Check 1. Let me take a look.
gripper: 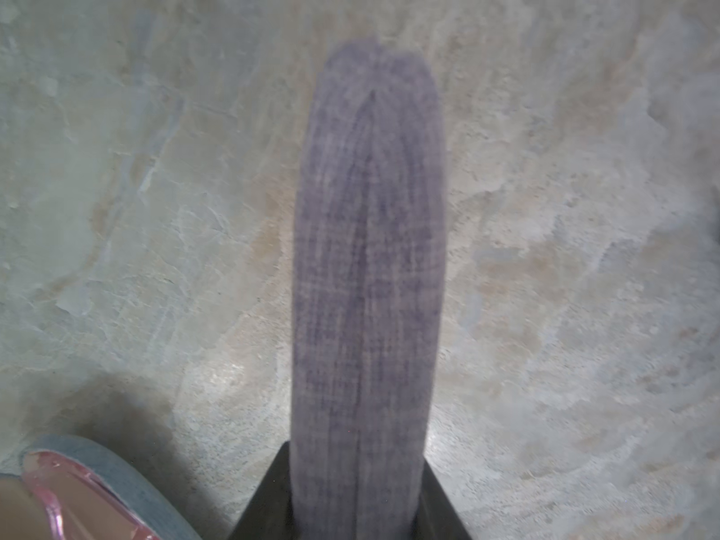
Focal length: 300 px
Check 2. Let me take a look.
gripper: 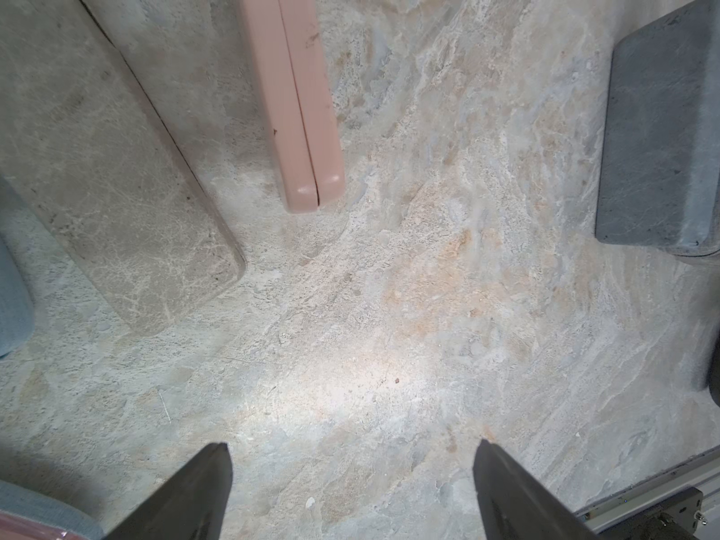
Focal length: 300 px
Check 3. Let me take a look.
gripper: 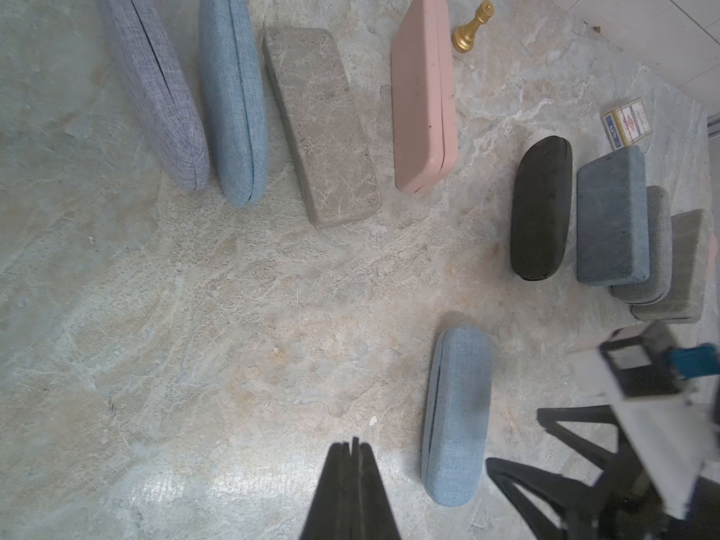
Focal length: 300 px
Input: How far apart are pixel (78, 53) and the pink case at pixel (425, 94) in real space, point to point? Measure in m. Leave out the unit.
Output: 0.272
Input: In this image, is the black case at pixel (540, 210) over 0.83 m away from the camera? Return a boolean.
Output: false
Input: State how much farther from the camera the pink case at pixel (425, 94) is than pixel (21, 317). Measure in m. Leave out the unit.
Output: 0.076
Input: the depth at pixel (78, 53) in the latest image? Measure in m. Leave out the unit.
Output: 0.230
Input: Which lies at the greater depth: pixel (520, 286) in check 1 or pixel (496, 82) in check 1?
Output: pixel (520, 286) in check 1
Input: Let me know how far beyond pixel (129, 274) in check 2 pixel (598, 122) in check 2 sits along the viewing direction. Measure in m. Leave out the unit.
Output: 0.122
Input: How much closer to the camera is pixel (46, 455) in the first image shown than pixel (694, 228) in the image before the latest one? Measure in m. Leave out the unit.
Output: 0.097
